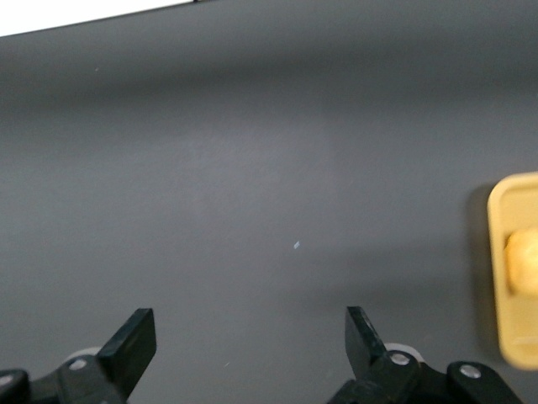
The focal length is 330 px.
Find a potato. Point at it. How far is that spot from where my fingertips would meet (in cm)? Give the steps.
Where the fingertips would meet: at (251, 328), depth ≈ 16.4 cm
Potato: at (525, 262), depth ≈ 41.9 cm
Ahead = object depth - fingertip depth = 41.9 - 16.4 = 25.5 cm
Right of the fingertips ≈ 34.0 cm
Down from the fingertips ≈ 1.1 cm
Total distance = sqrt(ahead^2 + right^2 + down^2) = sqrt(25.5^2 + 34.0^2 + 1.1^2) = 42.5 cm
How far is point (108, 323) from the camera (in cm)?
53.2
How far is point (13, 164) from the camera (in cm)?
53.4
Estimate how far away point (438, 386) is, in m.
0.100
